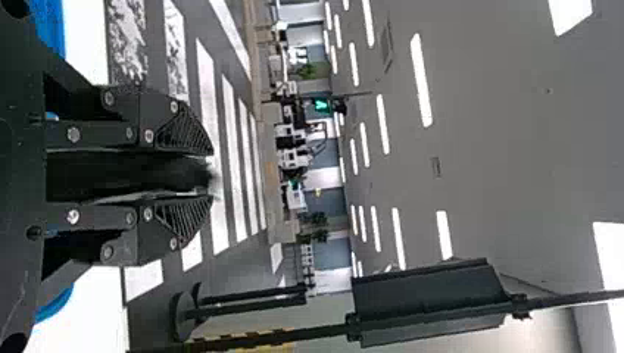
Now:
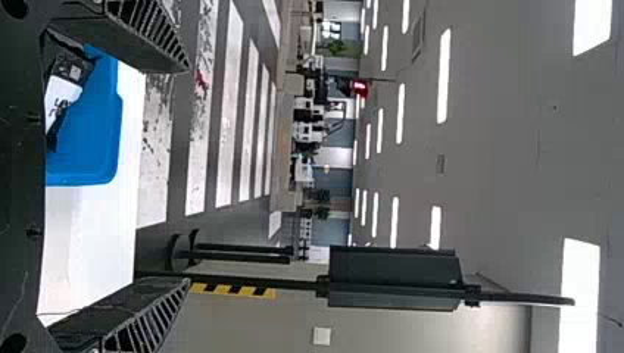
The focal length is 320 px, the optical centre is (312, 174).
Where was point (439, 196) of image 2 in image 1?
[441, 200]
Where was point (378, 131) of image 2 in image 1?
[363, 145]
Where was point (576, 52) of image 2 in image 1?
[558, 32]
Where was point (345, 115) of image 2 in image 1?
[326, 135]
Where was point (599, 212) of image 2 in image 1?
out of view
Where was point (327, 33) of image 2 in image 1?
[294, 59]
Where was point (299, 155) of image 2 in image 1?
[288, 182]
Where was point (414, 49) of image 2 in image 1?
[384, 60]
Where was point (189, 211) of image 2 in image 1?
[186, 264]
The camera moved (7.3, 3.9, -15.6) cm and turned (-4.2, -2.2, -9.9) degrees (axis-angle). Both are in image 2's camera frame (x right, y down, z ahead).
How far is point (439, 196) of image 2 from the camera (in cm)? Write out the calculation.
Match in image 1: (441, 200)
Lens distortion: small
Corrected for the turn = (441, 200) rotated by (4.2, 2.2, 9.9) degrees = (450, 200)
Parallax in x = 450 − 439 = 11 px
Pixels from centre = 450 − 312 = 138 px
Depth = (focal length × move right − pixels from centre × move ahead) ÷ parallax = (320 × 7.3 − 138 × (-15.6)) ÷ 11 = (2336 − (-2152.8)) ÷ 11 = 4488.8 ÷ 11 = 408.1 cm
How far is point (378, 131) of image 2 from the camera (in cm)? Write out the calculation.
Match in image 1: (363, 145)
Lens distortion: small
Corrected for the turn = (363, 145) rotated by (4.2, 2.2, 9.9) degrees = (382, 131)
Parallax in x = 382 − 378 = 4 px, too small to triangulate
Estimated depth ≈ 824.0 cm
